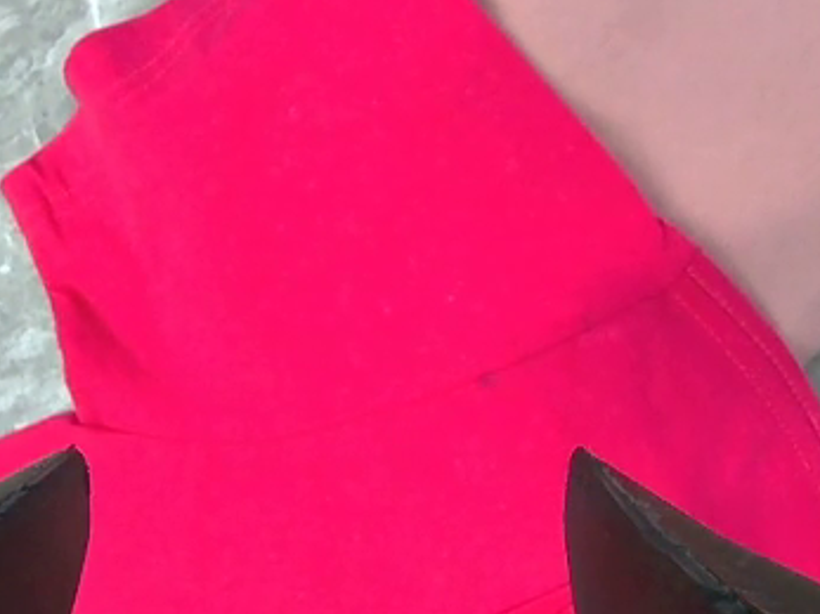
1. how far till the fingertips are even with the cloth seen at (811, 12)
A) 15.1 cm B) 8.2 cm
A
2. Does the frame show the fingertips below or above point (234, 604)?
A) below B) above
B
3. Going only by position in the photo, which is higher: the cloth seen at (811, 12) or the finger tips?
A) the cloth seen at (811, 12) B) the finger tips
A
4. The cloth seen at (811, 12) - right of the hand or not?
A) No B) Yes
B
